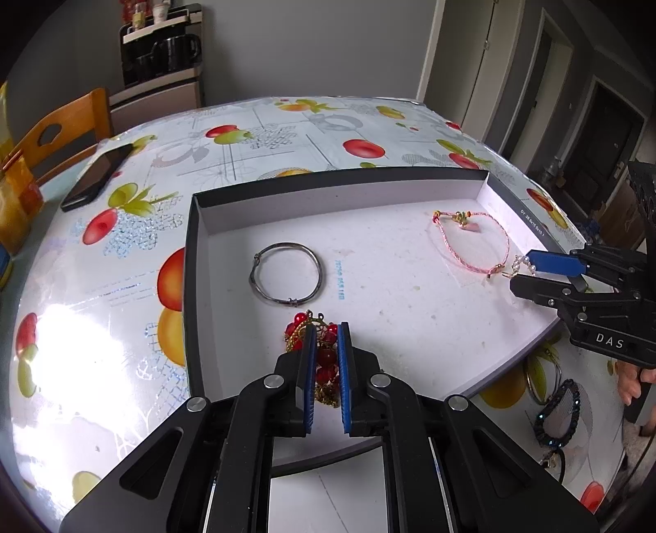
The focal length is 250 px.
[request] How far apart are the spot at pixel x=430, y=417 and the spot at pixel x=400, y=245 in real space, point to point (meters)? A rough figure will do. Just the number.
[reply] 0.14
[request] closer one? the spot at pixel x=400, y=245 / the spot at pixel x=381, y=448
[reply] spot at pixel x=381, y=448
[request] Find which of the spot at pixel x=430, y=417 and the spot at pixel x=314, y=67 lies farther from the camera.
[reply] spot at pixel x=314, y=67
